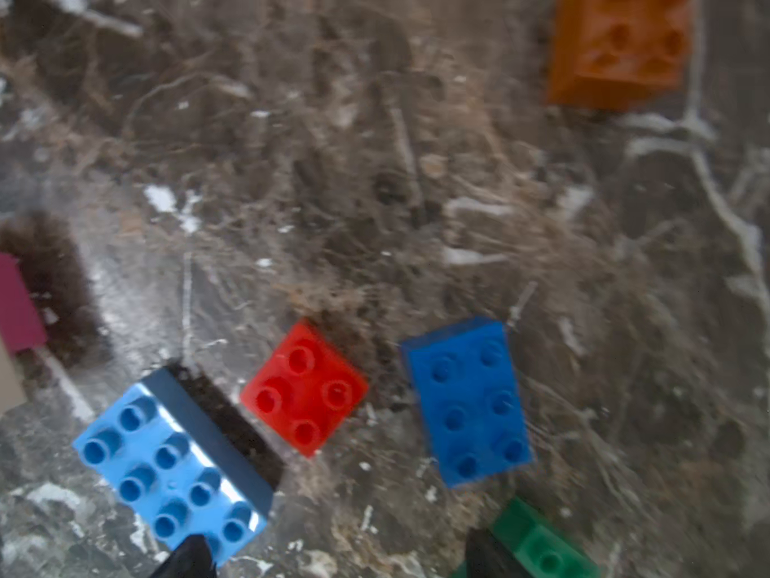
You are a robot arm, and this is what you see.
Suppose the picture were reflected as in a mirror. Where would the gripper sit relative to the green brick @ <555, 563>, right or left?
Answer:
right
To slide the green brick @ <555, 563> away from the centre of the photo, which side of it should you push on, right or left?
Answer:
left
